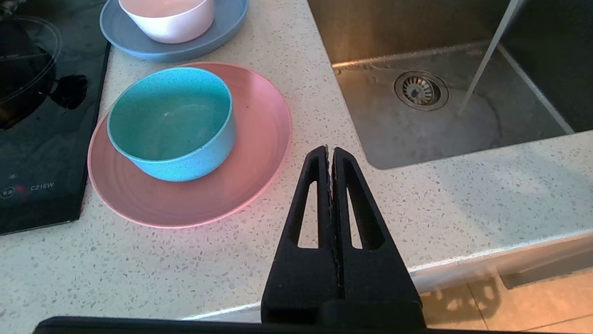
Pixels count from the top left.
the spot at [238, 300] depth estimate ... 251 mm
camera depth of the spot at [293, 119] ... 346 mm
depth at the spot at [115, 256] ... 271 mm
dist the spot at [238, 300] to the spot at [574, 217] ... 322 mm
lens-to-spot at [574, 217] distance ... 284 mm
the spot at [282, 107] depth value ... 323 mm
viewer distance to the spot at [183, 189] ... 301 mm
